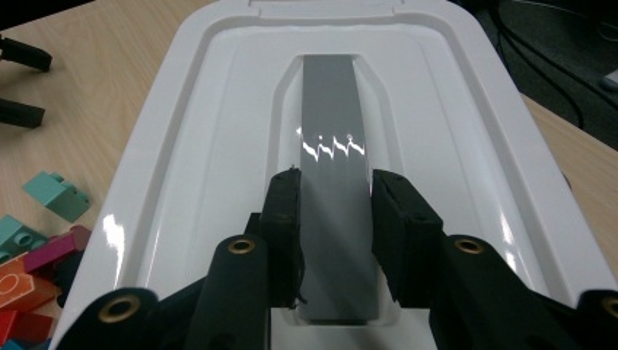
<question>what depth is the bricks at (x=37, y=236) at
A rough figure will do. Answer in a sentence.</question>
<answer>From the look of it, the bricks at (x=37, y=236) are 240 millimeters from the camera.</answer>
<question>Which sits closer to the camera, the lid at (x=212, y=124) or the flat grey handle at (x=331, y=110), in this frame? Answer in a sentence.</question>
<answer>Comparing how far the lid at (x=212, y=124) and the flat grey handle at (x=331, y=110) are from the camera, the nearer is the flat grey handle.</answer>
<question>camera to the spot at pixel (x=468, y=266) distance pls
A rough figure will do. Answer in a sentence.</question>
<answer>The camera sees the spot at pixel (x=468, y=266) at a depth of 66 millimeters.</answer>
